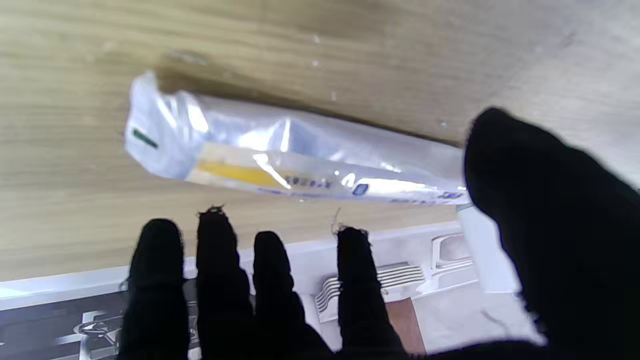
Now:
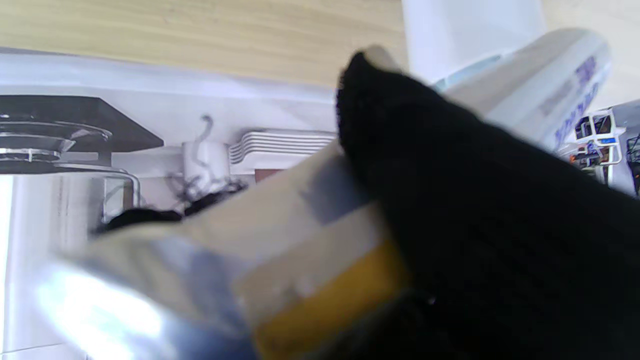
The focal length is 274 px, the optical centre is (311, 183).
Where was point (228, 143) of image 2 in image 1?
[313, 293]
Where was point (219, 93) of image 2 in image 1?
[301, 250]
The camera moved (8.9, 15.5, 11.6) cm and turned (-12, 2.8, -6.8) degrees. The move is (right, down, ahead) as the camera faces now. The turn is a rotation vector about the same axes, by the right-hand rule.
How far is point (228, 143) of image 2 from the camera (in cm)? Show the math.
In image 1: (313, 293)
Lens distortion: small
With the camera's turn undone = (313, 293) rotated by (12, -2.8, 6.8) degrees = (291, 230)
Disparity in y = 230 - 143 = 87 px
Pixels from centre = 230 - 183 = 47 px
Depth = (focal length * move down - pixels from centre * move ahead) / disparity = (274 * 15.5 - 47 * 11.6) / 87 = (4247 - 545.2) / 87 = 3701.8 / 87 = 42.5 cm
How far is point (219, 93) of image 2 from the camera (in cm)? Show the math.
In image 1: (301, 250)
Lens distortion: small
With the camera's turn undone = (301, 250) rotated by (12, -2.8, 6.8) degrees = (284, 189)
Disparity in y = 189 - 93 = 96 px
Pixels from centre = 189 - 183 = 6 px
Depth = (focal length * move down - pixels from centre * move ahead) / disparity = (274 * 15.5 - 6 * 11.6) / 96 = (4247 - 69.6) / 96 = 4177.4 / 96 = 43.5 cm
